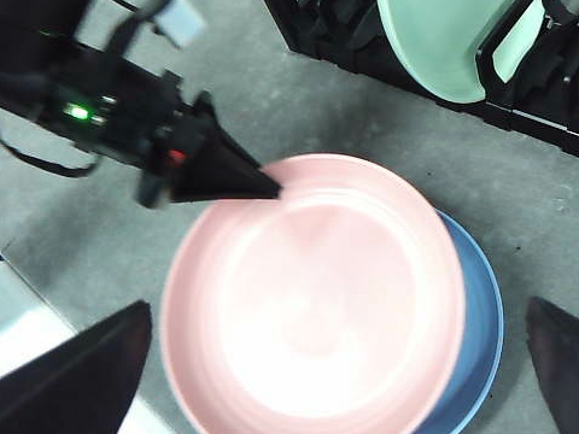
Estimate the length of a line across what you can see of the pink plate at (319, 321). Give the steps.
True size ≈ 22.3 cm
Opposite edges: (161, 315), (503, 315)
Apparent size = 503 - 161 = 342 px
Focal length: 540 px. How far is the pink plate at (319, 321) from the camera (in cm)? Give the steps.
Depth = focal length × true size / apparent size = 540 × 22.3 / 342 = 35.2 cm
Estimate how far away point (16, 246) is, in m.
0.561
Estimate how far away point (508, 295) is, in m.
0.387
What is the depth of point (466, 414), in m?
0.334
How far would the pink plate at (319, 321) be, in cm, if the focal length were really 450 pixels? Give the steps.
Depth = focal length × true size / apparent size = 450 × 22.3 / 342 = 29.3 cm
